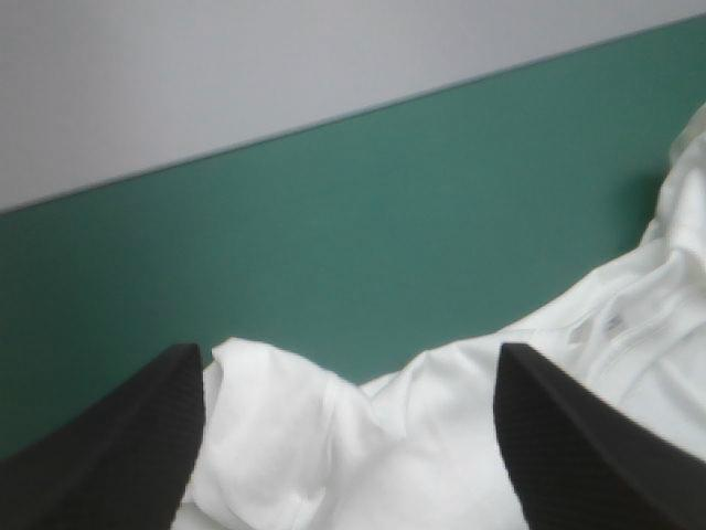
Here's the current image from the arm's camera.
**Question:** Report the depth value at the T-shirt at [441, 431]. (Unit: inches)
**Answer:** From the lens, the T-shirt at [441, 431] is about 12.2in away.

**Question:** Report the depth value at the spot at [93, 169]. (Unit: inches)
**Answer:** From the lens, the spot at [93, 169] is about 14.5in away.

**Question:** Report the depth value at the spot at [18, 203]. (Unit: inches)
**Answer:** From the lens, the spot at [18, 203] is about 14.2in away.

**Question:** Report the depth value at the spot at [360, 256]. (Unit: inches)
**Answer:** From the lens, the spot at [360, 256] is about 14.3in away.

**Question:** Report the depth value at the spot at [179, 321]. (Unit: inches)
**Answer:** From the lens, the spot at [179, 321] is about 13.0in away.

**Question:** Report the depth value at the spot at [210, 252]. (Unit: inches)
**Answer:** From the lens, the spot at [210, 252] is about 13.9in away.

